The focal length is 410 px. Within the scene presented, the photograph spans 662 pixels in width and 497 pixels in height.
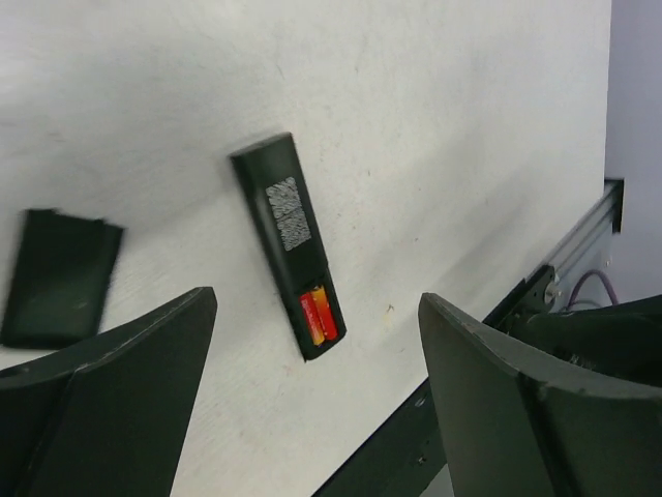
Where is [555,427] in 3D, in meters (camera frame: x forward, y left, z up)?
(0.059, -0.033, -0.026)

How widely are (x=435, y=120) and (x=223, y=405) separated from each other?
0.841 feet

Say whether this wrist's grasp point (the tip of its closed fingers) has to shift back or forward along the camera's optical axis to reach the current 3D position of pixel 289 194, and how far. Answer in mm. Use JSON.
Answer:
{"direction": "forward", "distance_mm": 82}

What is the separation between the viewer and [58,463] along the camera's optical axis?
2.67 inches

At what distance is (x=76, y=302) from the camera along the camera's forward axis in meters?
0.187

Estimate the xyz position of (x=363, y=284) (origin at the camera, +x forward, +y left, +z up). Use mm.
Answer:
(309, -26, -23)

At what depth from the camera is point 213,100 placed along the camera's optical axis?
8.19 inches

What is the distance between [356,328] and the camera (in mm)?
316

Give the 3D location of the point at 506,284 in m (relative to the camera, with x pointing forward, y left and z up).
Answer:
(0.450, -0.197, -0.034)

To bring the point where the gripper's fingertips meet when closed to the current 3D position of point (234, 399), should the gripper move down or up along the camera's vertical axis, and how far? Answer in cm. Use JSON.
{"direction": "down", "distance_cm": 7.7}

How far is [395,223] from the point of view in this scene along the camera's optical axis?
1.034 ft

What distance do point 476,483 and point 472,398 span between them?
0.74 inches

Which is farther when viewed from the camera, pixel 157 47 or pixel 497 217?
pixel 497 217

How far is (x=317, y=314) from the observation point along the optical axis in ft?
0.889

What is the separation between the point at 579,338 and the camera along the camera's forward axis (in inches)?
10.51

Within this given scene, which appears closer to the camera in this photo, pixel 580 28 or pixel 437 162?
pixel 437 162

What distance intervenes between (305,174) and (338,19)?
0.094 metres

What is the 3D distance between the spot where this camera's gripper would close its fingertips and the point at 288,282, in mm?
102

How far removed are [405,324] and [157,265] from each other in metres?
0.220

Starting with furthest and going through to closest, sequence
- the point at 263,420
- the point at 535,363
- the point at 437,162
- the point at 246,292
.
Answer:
the point at 437,162 > the point at 263,420 > the point at 246,292 > the point at 535,363

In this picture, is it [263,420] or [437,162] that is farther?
[437,162]

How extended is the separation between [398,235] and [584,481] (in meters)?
0.267

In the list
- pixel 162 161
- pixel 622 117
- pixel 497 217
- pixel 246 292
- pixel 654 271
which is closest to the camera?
pixel 162 161

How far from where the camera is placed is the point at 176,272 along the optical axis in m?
0.218

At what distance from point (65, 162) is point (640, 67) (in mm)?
623

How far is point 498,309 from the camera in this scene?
1.478ft

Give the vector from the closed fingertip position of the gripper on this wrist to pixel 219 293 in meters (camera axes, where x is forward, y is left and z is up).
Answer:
(0.088, 0.059, -0.006)
